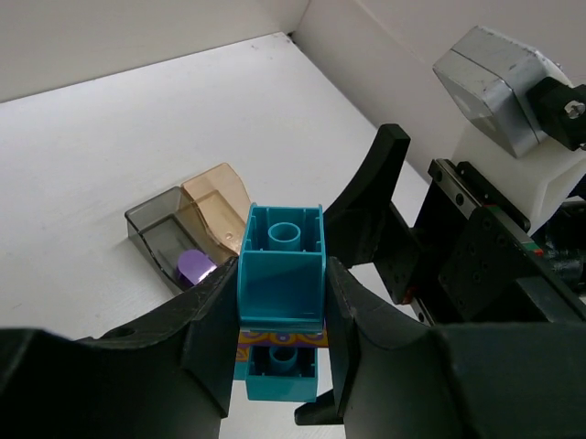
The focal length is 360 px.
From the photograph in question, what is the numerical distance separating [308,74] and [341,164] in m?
0.240

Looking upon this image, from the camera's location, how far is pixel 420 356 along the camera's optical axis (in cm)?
4.0

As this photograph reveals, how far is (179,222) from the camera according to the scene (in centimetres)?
51.1

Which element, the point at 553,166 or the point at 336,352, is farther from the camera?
the point at 553,166

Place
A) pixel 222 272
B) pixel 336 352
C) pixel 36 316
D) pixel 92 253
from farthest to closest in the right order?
1. pixel 92 253
2. pixel 36 316
3. pixel 222 272
4. pixel 336 352

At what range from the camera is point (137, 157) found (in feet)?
1.758

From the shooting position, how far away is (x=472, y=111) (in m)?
0.148

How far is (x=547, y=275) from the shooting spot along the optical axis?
0.126 m

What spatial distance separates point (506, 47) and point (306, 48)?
833mm

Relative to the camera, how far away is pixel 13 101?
1.638 feet

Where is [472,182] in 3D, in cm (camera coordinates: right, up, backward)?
(8.6, 2.1, -17.4)

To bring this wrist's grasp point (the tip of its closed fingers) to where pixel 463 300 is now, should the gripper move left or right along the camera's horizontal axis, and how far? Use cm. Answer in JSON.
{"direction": "right", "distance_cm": 8.5}

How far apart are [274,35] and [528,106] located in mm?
793

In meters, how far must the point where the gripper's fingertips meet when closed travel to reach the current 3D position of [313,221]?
0.024

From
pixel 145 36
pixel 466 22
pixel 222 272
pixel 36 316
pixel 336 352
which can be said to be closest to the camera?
pixel 336 352

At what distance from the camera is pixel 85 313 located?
417 millimetres

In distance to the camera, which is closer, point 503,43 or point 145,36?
point 503,43

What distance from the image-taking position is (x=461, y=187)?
0.174m

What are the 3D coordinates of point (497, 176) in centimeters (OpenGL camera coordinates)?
(9.2, 2.2, -16.2)

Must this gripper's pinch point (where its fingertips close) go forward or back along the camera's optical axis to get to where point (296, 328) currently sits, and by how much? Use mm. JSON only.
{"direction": "back", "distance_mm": 18}

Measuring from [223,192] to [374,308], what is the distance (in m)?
0.498

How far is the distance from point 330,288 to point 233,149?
53.5cm

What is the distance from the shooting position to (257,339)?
0.150 m

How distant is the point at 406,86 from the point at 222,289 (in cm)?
76.2

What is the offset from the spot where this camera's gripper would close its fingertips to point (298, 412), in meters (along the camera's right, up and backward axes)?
(0.007, -0.073, -0.018)

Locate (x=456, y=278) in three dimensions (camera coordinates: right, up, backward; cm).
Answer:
(7.8, -2.6, -17.2)
